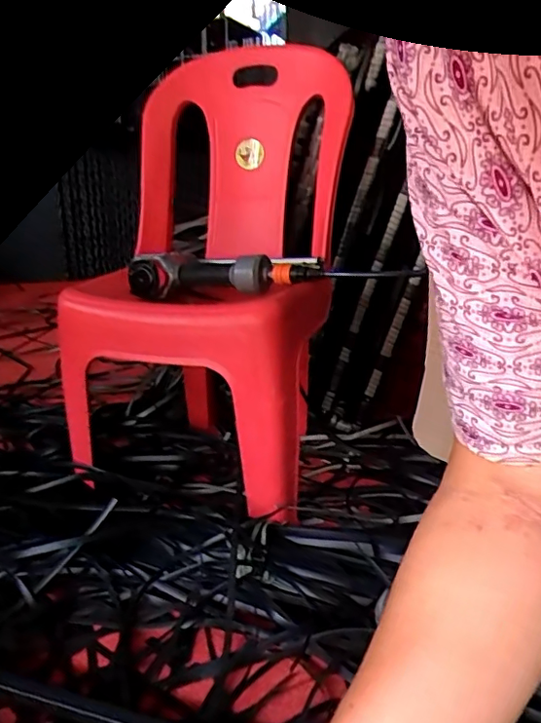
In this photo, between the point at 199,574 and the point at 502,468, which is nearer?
the point at 502,468

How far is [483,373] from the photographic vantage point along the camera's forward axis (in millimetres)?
272

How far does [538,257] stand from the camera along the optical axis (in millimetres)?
228

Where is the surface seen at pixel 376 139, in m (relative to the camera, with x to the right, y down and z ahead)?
(0.168, -0.352, 0.899)

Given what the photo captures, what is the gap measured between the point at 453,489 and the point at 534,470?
0.177 ft

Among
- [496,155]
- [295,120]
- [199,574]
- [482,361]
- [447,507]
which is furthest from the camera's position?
[295,120]

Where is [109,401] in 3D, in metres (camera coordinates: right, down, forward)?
(-0.319, 0.080, 1.119)

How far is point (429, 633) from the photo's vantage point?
0.276m

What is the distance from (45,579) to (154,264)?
41.1 cm

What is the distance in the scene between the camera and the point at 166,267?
0.751m

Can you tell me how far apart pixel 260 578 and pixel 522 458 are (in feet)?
1.498

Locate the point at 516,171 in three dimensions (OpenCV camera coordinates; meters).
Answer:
(0.095, -0.074, 0.219)

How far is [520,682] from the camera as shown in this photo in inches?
10.58

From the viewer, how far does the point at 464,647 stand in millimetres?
268

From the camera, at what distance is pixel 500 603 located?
0.901ft

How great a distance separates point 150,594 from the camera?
66.0 cm

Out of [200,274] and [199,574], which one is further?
[200,274]

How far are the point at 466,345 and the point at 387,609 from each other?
0.491ft

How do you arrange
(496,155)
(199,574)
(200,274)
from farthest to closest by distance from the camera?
1. (200,274)
2. (199,574)
3. (496,155)

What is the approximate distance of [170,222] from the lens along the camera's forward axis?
3.162 ft

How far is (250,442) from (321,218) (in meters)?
0.372

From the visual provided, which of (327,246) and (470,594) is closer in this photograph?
(470,594)

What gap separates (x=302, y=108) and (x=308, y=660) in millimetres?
802
